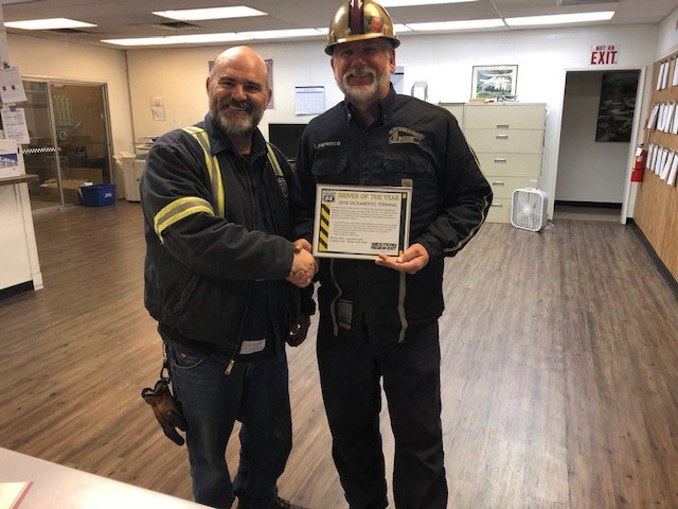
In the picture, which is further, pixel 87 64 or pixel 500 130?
pixel 87 64

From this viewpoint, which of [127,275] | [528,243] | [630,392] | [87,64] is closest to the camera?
[630,392]

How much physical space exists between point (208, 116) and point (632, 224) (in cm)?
696

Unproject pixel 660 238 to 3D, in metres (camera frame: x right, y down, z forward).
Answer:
(3.10, -0.16, 5.18)

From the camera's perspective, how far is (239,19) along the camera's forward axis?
21.0 ft

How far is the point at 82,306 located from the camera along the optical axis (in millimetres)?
4098

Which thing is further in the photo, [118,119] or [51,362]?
[118,119]

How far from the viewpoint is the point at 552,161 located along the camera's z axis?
743 centimetres

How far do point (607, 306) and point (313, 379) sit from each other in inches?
96.2

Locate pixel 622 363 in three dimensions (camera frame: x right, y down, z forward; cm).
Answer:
(165, 63, 313)

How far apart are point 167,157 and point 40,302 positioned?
11.2 feet

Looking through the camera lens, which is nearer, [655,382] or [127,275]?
[655,382]

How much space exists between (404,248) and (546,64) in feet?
22.0

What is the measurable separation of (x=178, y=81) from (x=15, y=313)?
20.3 ft

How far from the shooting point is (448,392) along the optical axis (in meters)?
2.81

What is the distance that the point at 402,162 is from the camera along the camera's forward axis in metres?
1.53

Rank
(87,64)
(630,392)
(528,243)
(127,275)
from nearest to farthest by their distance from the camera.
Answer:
(630,392), (127,275), (528,243), (87,64)

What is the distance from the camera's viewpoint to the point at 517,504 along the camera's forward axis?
2006 millimetres

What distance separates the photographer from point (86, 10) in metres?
5.72

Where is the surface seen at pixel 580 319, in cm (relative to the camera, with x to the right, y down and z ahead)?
(171, 46, 381)

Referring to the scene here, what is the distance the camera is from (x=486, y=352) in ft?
10.8

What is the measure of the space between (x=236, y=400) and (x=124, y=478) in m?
0.84

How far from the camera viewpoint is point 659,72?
6039 millimetres
